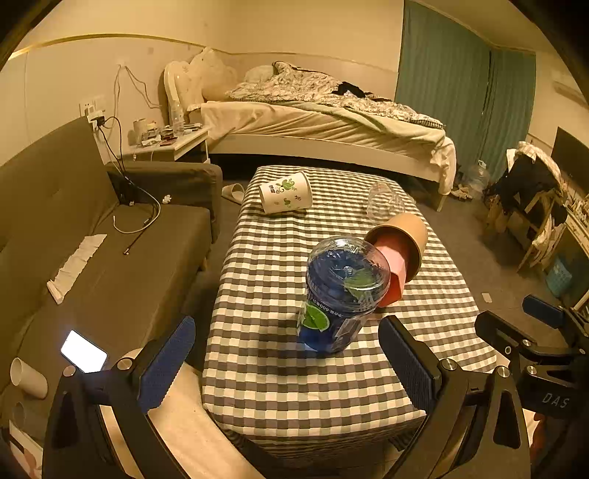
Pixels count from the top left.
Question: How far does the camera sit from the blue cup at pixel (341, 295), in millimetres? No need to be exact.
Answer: Maybe 166 mm.

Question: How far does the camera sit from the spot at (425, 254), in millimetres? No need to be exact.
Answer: I'd say 358 mm.

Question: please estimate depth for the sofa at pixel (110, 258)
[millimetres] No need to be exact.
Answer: Around 567 mm.

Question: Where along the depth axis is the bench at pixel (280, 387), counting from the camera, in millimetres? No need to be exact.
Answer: I'd say 195 mm.

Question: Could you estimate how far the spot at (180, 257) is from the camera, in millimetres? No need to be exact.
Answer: Looks like 617 mm.

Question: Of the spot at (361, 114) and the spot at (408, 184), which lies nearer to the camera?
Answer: The spot at (361, 114), I think.

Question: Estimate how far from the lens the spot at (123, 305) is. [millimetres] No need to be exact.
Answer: Maybe 464 mm.

